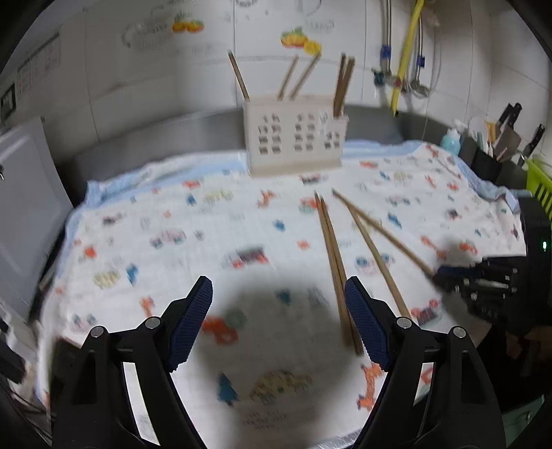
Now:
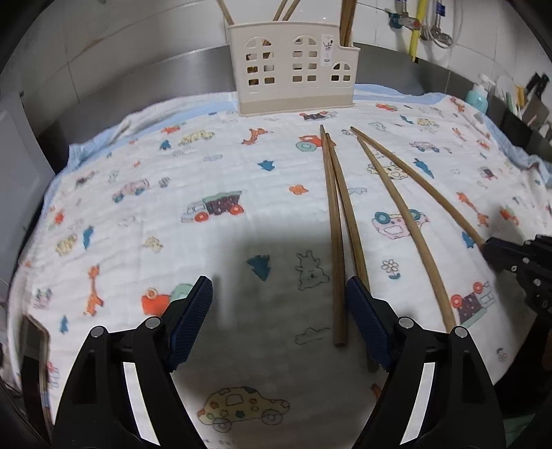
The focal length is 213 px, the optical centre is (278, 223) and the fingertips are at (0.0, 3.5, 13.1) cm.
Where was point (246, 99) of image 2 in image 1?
[256, 164]
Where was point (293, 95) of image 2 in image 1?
[294, 160]
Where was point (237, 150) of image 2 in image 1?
[255, 211]
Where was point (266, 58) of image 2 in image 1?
[274, 131]
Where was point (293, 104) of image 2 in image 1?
[294, 167]
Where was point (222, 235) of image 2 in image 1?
[255, 277]
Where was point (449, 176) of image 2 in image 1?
[415, 224]
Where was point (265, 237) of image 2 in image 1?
[285, 278]
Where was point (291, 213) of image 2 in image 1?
[301, 262]
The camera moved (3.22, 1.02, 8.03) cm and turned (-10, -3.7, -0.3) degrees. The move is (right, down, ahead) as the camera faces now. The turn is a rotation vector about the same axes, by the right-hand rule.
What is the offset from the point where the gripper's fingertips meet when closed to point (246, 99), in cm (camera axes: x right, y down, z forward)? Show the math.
Match in image 1: (256, 164)
Lens distortion: too large to triangulate
Estimated depth ≈ 26.7 cm
Right of the camera ≈ -4.6 cm
Down from the camera ≈ -17.8 cm
Offset = (right, down, depth) − fingertips = (-4.6, -17.8, 26.7) − (0.0, 3.5, 13.1) = (-4.6, -21.3, 13.6) cm
Would the fingertips close on that exact spot? no
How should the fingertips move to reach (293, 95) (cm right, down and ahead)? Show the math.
Match in image 1: (294, 160)
Lens distortion: too large to triangulate
Estimated depth ≈ 27.1 cm
Right of the camera ≈ 2.3 cm
Down from the camera ≈ -18.8 cm
Offset = (right, down, depth) − fingertips = (2.3, -18.8, 27.1) − (0.0, 3.5, 13.1) = (2.3, -22.3, 14.0) cm
Would the fingertips close on that exact spot? no
